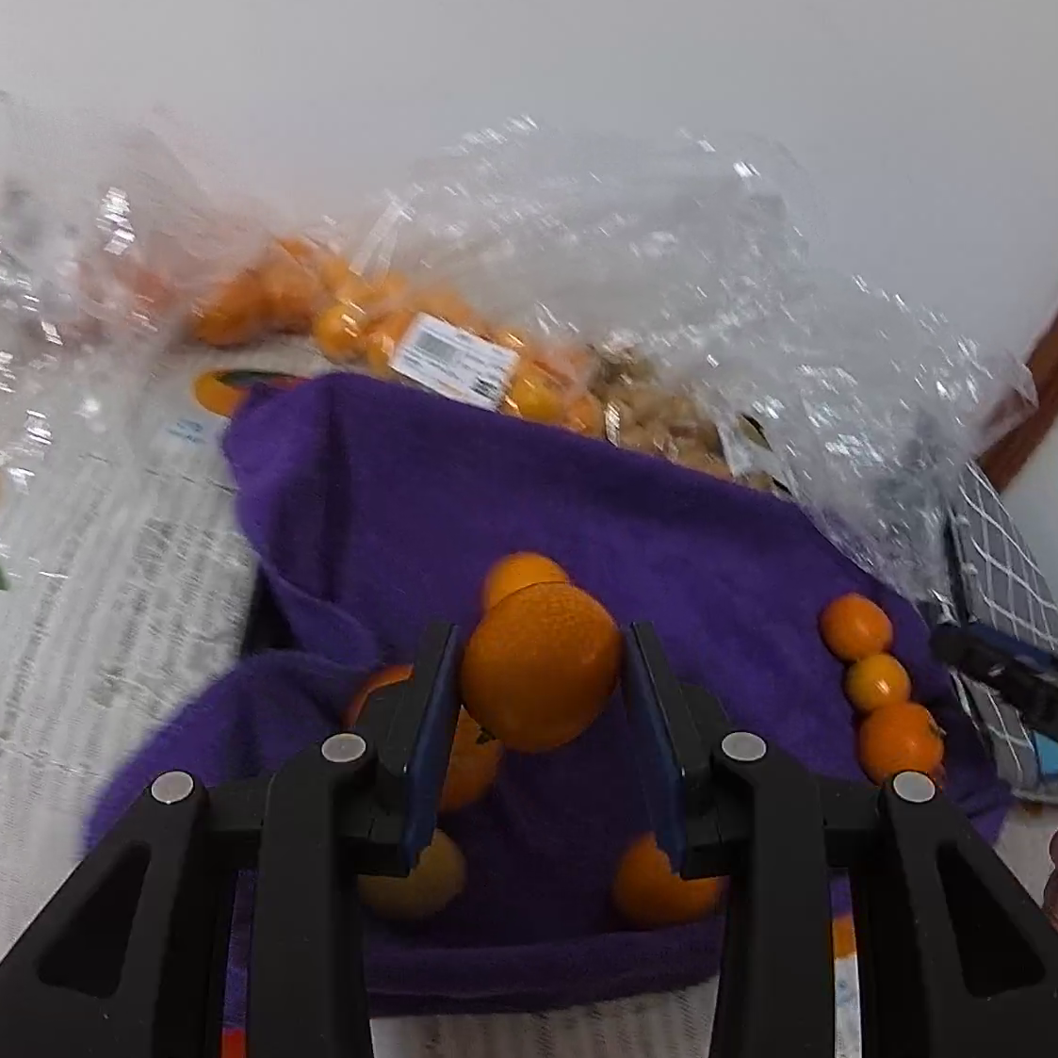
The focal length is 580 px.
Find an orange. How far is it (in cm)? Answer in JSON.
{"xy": [542, 659], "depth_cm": 10.6}
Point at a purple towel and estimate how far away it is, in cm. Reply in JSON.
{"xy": [380, 501], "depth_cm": 22.1}
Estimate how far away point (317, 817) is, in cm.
6.2
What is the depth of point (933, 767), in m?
0.193
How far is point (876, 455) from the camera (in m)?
0.333
